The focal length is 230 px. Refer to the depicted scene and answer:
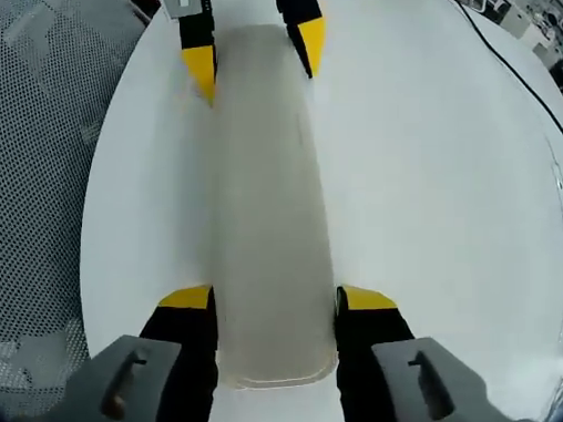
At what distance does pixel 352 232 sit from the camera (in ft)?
0.450

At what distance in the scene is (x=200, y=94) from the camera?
0.159m

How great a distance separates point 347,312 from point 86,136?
239mm

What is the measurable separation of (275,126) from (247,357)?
0.113 metres

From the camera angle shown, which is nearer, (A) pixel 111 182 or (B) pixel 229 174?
(B) pixel 229 174

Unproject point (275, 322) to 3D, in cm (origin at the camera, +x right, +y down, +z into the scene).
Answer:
(-0.2, 4.9, 9.4)

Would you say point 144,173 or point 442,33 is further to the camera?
point 442,33

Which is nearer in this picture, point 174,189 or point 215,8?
point 174,189

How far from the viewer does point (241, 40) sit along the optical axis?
0.426ft

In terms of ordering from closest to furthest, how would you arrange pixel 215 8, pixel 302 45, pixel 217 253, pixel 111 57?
1. pixel 217 253
2. pixel 302 45
3. pixel 111 57
4. pixel 215 8

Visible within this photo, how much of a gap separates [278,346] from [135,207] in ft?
0.404

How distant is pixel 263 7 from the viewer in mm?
194

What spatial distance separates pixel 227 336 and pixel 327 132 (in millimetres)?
137

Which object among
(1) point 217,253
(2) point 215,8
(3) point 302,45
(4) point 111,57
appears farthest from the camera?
(2) point 215,8

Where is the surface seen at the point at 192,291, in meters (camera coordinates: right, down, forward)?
(-0.040, 0.038, 0.096)

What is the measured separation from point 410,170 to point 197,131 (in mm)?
155

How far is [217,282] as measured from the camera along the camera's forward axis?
0.102 m

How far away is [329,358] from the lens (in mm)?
92

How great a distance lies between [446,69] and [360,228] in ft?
0.734

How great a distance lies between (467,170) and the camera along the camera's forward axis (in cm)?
15.1

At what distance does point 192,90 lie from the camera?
0.160 m

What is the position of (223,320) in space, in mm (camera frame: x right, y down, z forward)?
(-25, 50, 94)

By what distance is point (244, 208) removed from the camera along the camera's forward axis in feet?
0.345
